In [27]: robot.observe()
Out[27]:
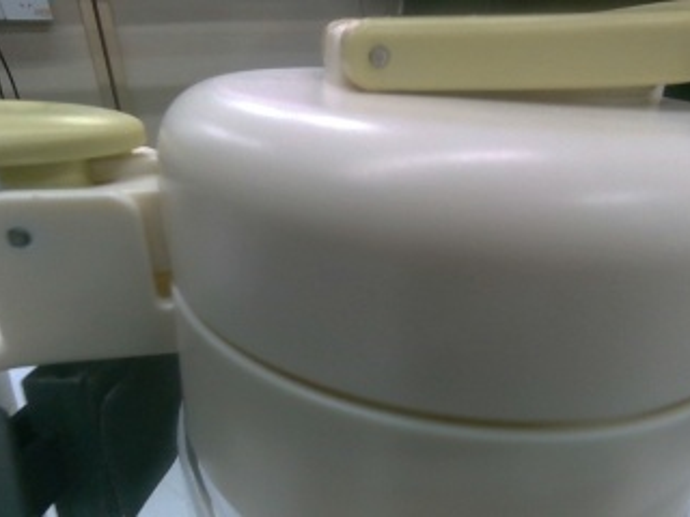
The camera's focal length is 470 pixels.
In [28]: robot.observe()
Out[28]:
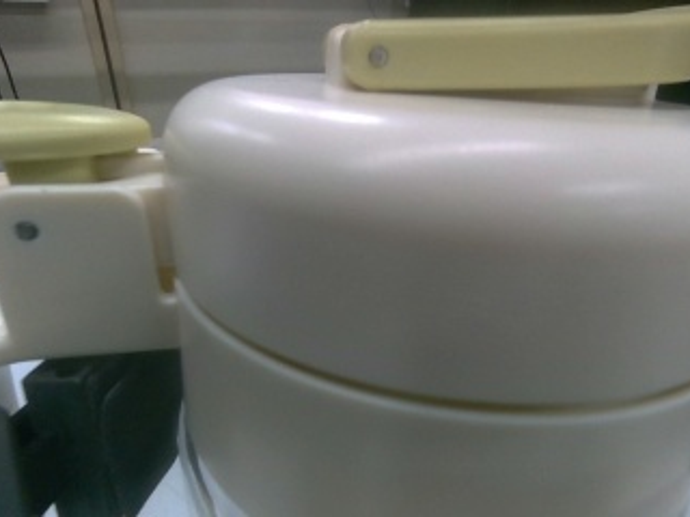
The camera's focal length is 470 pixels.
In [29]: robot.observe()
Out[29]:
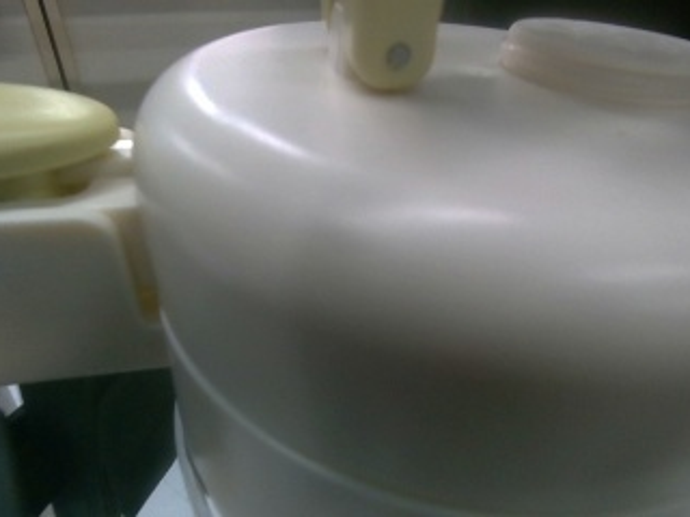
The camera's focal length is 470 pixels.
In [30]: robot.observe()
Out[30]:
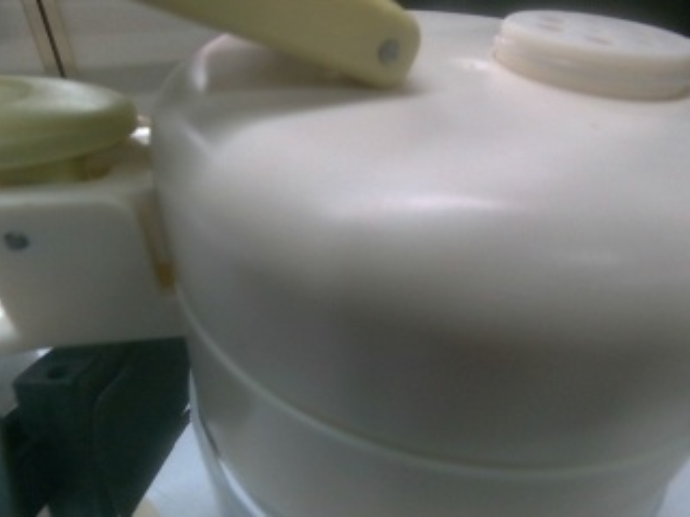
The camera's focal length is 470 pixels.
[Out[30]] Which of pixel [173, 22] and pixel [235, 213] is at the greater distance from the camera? pixel [173, 22]
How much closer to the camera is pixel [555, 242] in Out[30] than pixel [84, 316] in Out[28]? 2.5 centimeters
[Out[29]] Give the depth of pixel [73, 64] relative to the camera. 116.4 centimeters
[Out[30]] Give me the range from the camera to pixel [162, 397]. 7.1 centimeters
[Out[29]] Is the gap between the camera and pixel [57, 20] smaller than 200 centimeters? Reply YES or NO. YES
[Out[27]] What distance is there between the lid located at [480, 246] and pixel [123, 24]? 138.9 centimeters
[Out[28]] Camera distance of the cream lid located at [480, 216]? 3.4 centimeters
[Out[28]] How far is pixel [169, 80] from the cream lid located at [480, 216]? 141.4 centimeters
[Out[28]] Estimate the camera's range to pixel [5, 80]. 108.1 centimeters
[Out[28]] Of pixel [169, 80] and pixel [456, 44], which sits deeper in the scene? pixel [169, 80]
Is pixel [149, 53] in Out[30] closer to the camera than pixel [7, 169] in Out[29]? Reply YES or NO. NO
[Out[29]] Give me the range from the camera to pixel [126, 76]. 123.5 centimeters
